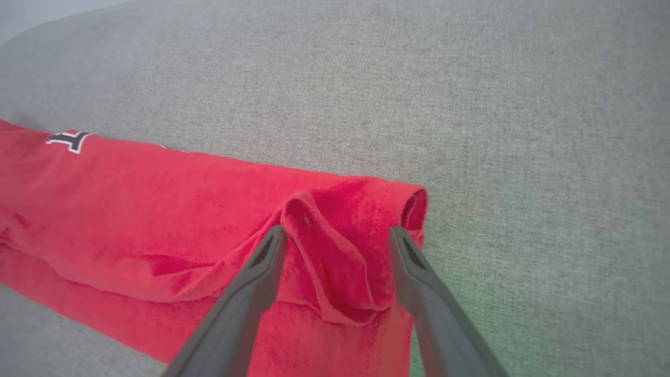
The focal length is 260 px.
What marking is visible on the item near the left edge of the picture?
Dark lettering with a white outline
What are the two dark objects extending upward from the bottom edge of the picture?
Gripper fingers
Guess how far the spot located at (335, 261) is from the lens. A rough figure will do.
roughly 12cm
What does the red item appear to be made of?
Soft fabric
